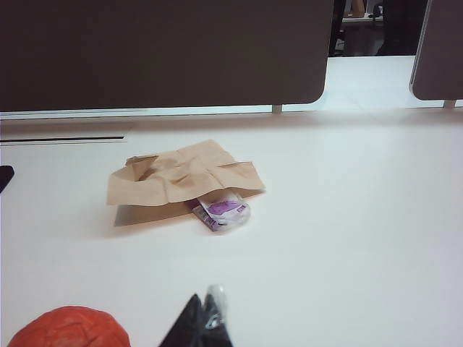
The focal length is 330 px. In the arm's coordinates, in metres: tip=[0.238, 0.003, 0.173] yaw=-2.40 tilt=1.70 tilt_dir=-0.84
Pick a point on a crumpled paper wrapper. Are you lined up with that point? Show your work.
Crumpled paper wrapper: at (181, 181)
Where the gripper would land if it went straight down: below the picture
Gap right in the picture ≈ -0.070 m
Gap up in the picture ≈ 0.313 m
Picture right, in the arm's axes = (cos(yaw), sin(yaw)) = (cos(-2.40), sin(-2.40)) = (-0.737, -0.675)
Picture up, in the arm's axes = (-sin(yaw), cos(yaw)) = (0.675, -0.737)
Move = gap right × picture right + gap up × picture up = -0.070 × (-0.737, -0.675) + 0.313 × (0.675, -0.737) = (0.263, -0.183) m
Goal = tip + move = (0.238, 0.003) + (0.263, -0.183) = (0.501, -0.180) m
Distance to move = √(0.263² + (-0.183)²) = 0.320 m
Lined up (within 0.02 m)? 0.320 ≥ 0.02, so no
